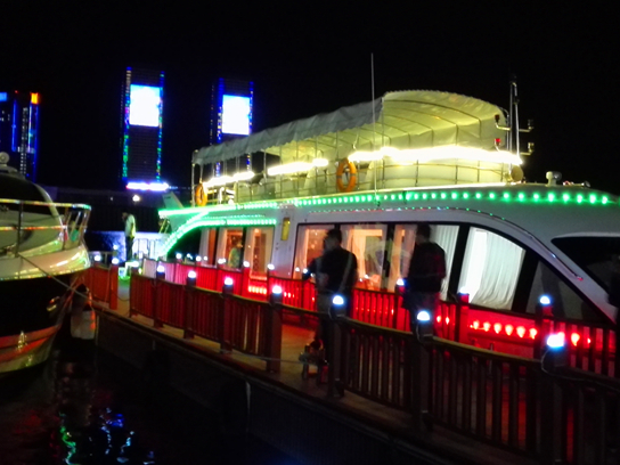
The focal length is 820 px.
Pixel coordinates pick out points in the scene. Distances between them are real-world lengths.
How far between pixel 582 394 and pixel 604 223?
492 cm

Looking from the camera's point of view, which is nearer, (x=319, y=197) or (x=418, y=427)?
(x=418, y=427)

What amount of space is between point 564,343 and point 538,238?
170 inches

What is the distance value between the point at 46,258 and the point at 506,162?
337 inches

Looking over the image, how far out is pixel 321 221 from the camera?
606 inches

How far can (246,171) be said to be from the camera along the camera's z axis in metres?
22.8

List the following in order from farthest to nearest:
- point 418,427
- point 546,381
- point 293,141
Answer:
point 293,141 > point 418,427 > point 546,381

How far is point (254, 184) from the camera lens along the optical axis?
21450 mm

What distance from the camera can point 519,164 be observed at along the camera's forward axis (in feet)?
50.9

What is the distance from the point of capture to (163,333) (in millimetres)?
12939

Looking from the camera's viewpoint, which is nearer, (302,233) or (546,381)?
(546,381)

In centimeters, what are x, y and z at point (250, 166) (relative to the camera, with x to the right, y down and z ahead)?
(-161, -177, 2222)

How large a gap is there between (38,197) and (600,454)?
11.2 metres

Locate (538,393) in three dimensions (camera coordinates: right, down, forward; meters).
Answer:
(1.56, 1.10, 5.55)

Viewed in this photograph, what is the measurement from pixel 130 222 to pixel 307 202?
10.0m

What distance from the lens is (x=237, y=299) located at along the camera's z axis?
34.3 feet

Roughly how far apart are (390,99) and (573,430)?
9329 mm

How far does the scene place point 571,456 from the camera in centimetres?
556

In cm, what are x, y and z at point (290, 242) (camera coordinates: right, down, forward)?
(-40, 19, 1647)

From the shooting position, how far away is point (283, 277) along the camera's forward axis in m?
15.6

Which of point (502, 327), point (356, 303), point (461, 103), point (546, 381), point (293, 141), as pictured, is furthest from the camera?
point (293, 141)

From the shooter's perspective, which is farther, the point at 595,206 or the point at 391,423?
the point at 595,206

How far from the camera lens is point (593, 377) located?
5.08m
